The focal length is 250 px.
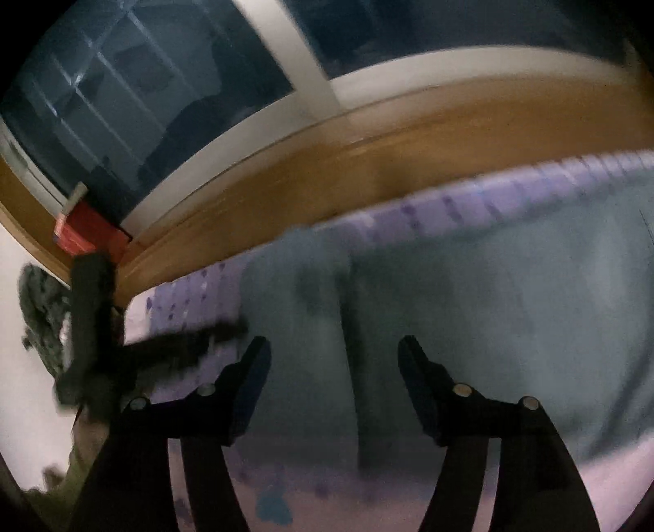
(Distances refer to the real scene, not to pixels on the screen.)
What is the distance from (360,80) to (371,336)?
281mm

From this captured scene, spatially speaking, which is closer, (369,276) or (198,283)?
(369,276)

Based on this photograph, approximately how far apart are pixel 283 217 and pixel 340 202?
0.060 m

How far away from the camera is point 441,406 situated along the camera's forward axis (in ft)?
0.211

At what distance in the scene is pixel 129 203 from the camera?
0.356m

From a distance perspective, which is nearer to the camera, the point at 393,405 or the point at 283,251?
the point at 393,405

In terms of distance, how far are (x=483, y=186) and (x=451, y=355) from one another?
14.6 centimetres

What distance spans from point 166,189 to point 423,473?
47.6 centimetres

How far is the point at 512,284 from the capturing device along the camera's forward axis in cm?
12.9

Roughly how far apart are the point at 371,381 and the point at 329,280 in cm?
8.5

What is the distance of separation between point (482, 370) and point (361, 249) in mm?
130

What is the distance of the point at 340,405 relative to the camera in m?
0.147

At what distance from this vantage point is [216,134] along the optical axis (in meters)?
0.291

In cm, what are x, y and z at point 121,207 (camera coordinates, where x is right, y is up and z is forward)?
(-40.1, 11.8, 35.8)

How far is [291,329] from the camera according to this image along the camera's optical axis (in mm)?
191

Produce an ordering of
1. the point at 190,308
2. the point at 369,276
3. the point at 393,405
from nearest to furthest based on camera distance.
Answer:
the point at 393,405 → the point at 369,276 → the point at 190,308

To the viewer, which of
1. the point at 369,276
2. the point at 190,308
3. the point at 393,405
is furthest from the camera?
the point at 190,308

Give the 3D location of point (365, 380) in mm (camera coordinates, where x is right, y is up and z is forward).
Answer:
(25, -74, 150)

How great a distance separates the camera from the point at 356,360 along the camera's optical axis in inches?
6.26

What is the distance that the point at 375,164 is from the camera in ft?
0.707

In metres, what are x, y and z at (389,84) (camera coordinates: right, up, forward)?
(0.074, 0.218, 0.238)

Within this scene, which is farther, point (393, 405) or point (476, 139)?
point (476, 139)

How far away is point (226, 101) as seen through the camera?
0.257 m
